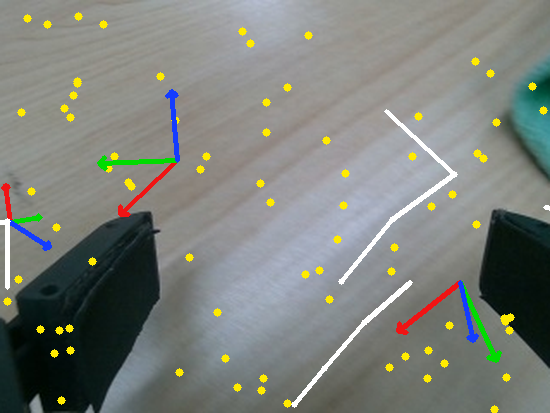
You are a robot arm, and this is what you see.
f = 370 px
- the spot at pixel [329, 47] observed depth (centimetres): 15.1
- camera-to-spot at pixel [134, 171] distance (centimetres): 12.7
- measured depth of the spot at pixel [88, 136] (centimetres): 13.2
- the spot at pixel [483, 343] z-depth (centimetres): 10.5
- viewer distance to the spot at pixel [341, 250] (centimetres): 11.6
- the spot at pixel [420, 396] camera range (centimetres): 10.0
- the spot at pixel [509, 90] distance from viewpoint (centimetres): 14.3
